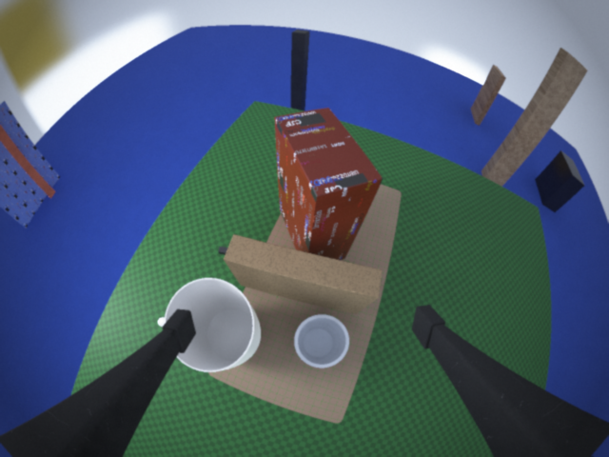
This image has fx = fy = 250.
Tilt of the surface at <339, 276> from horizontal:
0 deg
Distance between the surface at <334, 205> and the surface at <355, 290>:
9.7 cm
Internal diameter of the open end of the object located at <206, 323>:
9.4 cm
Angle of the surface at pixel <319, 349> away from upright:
90 deg
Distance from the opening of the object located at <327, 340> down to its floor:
4.7 cm
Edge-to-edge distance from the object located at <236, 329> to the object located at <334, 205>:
9.5 cm
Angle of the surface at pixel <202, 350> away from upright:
6 deg
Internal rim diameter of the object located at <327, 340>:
5.9 cm
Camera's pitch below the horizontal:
61 deg
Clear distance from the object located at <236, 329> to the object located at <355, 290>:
2.7 cm
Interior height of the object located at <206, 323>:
11.6 cm
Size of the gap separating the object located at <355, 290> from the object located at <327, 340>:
2.0 cm
